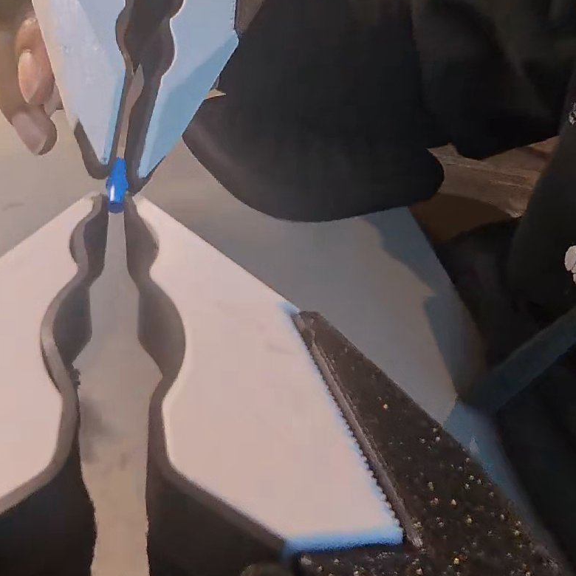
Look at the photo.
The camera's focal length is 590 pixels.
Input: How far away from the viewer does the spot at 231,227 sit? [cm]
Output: It's about 34.2cm away.
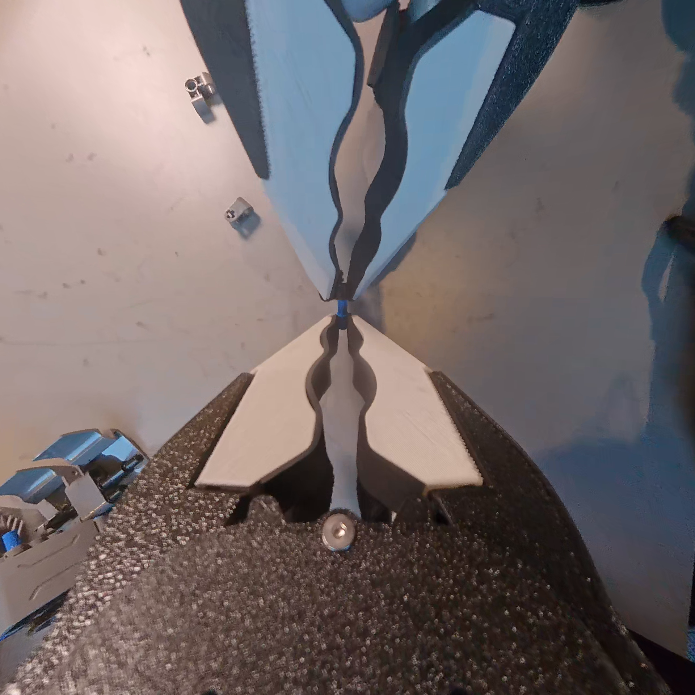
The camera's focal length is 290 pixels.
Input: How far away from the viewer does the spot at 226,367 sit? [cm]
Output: It's about 16.6cm away.
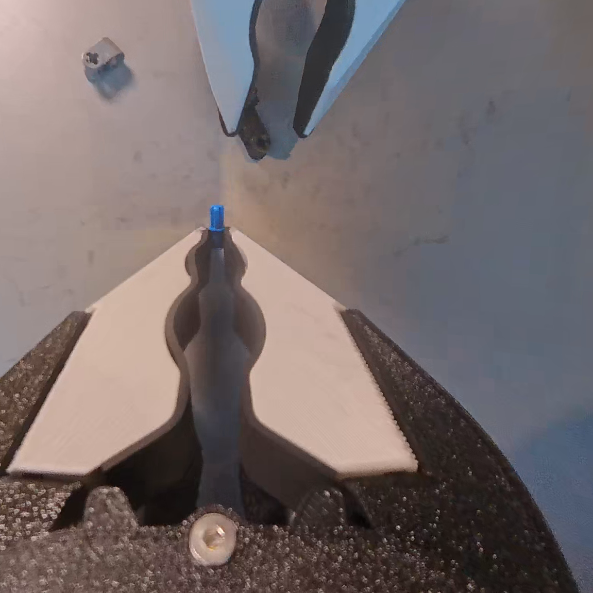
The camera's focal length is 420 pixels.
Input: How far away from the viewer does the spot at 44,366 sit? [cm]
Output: It's about 7.5cm away.
